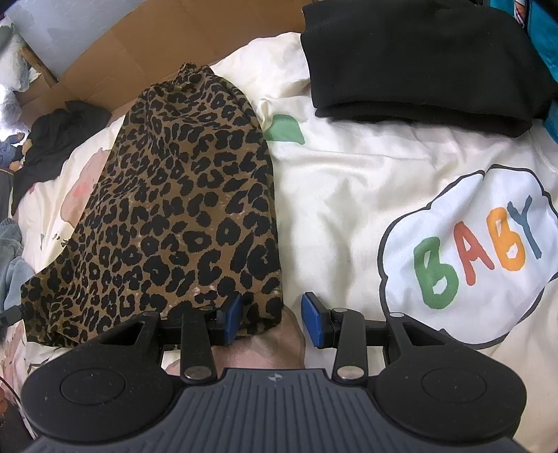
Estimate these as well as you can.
### Which of these two is further from the camera: point [186, 200], point [403, 337]?
point [186, 200]

### Which of these two is further from the camera: the folded black garment @ [419, 63], point [250, 125]?
point [250, 125]

### Which of these two is further from the camera: point [339, 106], point [379, 268]?
point [339, 106]

### Please report the distance between the lens and the white cartoon-printed bed cover @ [349, 181]. [m]
0.204

### Tell me the distance from the viewpoint to point [465, 85]. [m]
0.157

